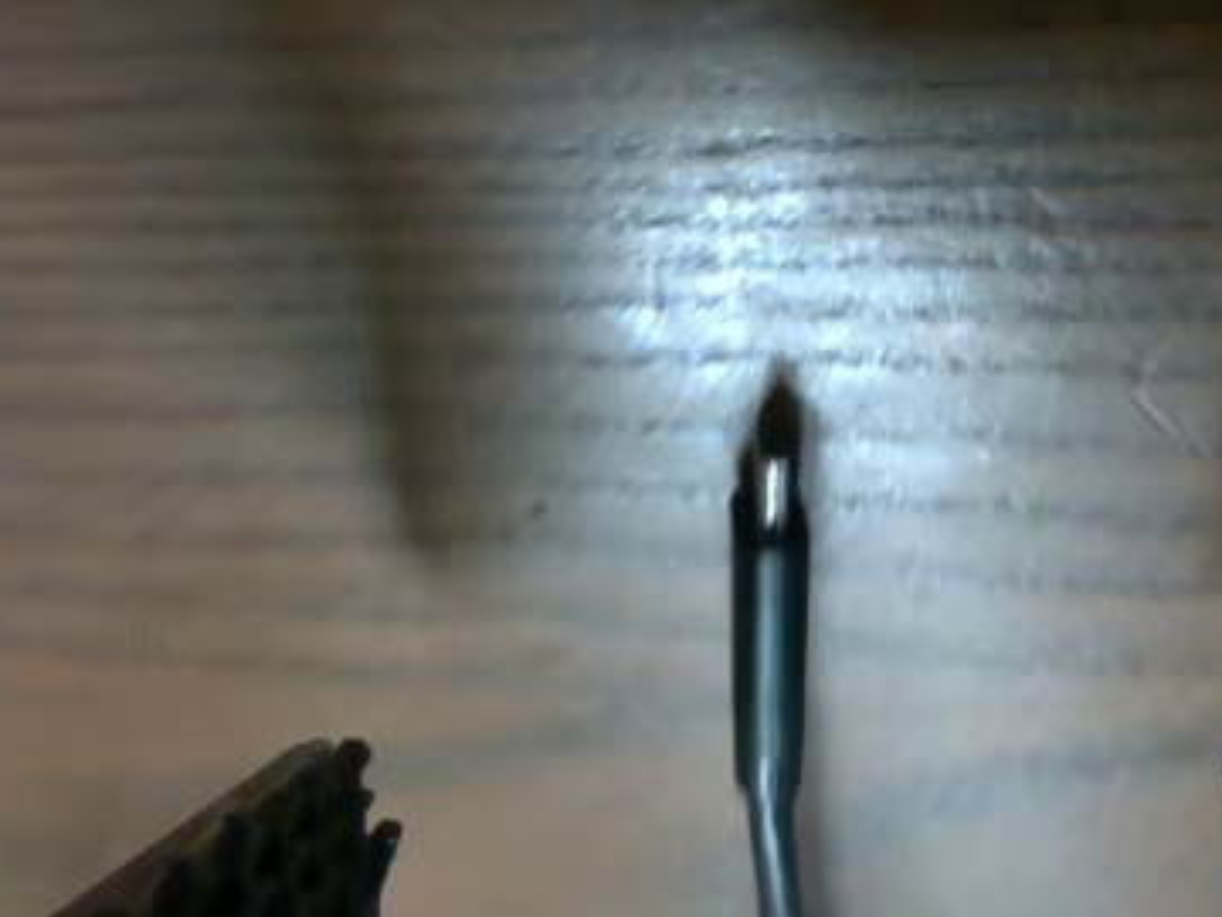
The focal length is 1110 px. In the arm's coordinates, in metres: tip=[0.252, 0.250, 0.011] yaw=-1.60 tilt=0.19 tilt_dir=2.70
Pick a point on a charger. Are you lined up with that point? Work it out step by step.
Charger: at (775, 697)
Going straight down, the gripper lands at: (781, 658)
Gap right in the image: about -0.001 m
Gap up in the image: about -0.005 m
Image right, in the arm's axes = (cos(yaw), sin(yaw)) = (cos(-1.60), sin(-1.60)) = (-0.029, -1.000)
Image up, in the arm's axes = (-sin(yaw), cos(yaw)) = (1.000, -0.029)
Move = gap right * image right + gap up * image up = -0.001 * (-0.029, -1.000) + (-0.005) * (1.000, -0.029) = (-0.005, 0.001) m
Goal = tip + move = (0.252, 0.250) + (-0.005, 0.001) = (0.247, 0.251) m
Distance to move = sqrt((-0.005)^2 + 0.001^2) = 0.005 m
Lined up (within 0.02 m)? 0.005 < 0.02, so yes
